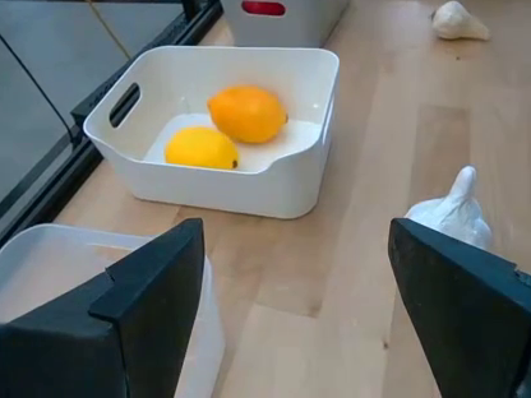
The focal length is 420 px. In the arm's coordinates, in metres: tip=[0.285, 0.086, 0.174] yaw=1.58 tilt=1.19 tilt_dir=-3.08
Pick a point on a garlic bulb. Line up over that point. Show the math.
Garlic bulb: at (451, 212)
Where the gripper would land: below the image
Offset right in the image: about 0.098 m
Offset up in the image: about 0.115 m
Image right, in the arm's axes = (cos(yaw), sin(yaw)) = (cos(1.58), sin(1.58)) = (-0.009, 1.000)
Image up, in the arm's axes = (-sin(yaw), cos(yaw)) = (-1.000, -0.009)
Move = offset right * image right + offset up * image up = 0.098 * (-0.009, 1.000) + 0.115 * (-1.000, -0.009) = (-0.116, 0.097) m
New position = tip + move = (0.285, 0.086) + (-0.116, 0.097) = (0.169, 0.183) m
Distance to move = sqrt((-0.116)^2 + 0.097^2) = 0.151 m
Lined up to begin with (within 0.02 m)? 0.151 >= 0.02, so no
